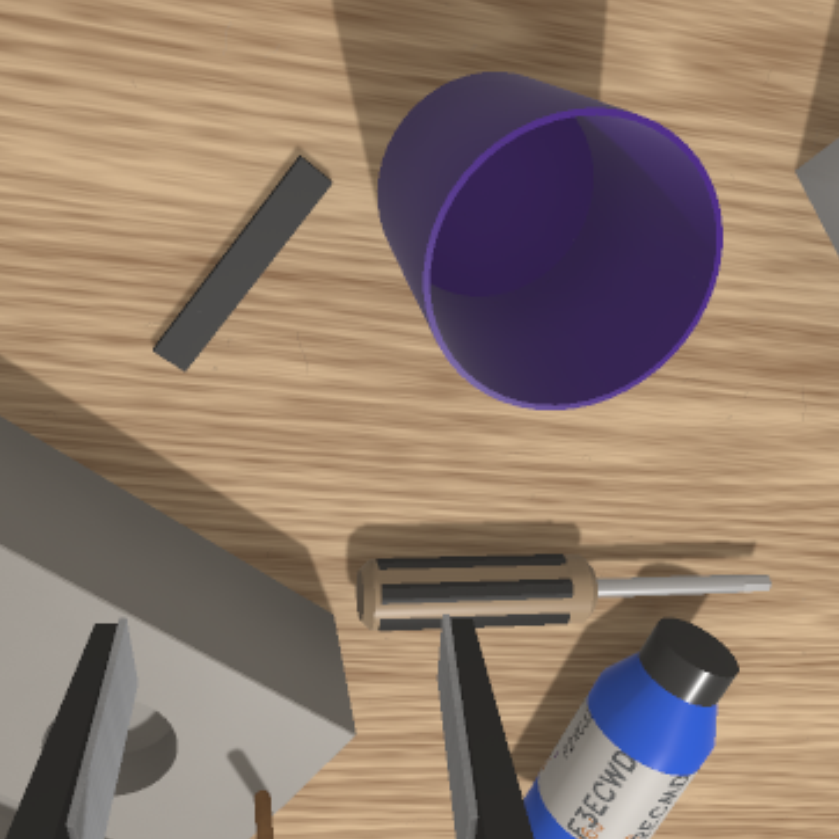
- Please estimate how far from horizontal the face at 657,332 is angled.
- 89 deg
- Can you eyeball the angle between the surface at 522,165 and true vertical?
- 90 deg
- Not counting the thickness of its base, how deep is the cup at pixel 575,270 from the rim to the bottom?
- 6.8 cm
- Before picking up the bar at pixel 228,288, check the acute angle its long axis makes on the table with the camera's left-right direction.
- 49 deg
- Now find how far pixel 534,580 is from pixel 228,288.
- 13.1 cm
